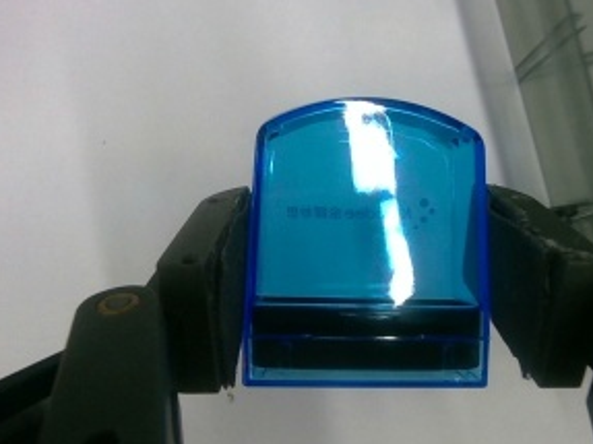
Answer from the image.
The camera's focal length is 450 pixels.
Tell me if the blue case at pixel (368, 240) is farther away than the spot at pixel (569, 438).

No

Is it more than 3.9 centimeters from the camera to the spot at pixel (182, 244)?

Yes

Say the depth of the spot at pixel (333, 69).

15.6 centimeters

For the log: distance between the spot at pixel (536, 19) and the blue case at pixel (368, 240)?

11.8 centimeters

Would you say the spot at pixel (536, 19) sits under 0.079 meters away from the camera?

No

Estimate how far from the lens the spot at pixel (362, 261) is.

8.5 centimeters

